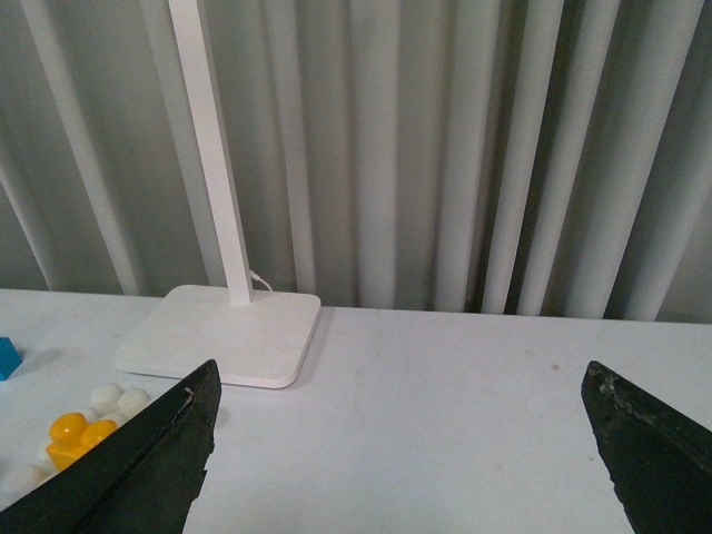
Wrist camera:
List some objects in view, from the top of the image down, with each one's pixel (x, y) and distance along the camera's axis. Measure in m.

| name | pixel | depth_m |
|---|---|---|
| white desk lamp | [258, 338] | 0.537 |
| blue block | [10, 359] | 0.515 |
| white ball | [104, 398] | 0.433 |
| white ball | [131, 402] | 0.437 |
| white ball | [90, 413] | 0.426 |
| yellow plastic toy | [71, 435] | 0.356 |
| white ball | [18, 483] | 0.368 |

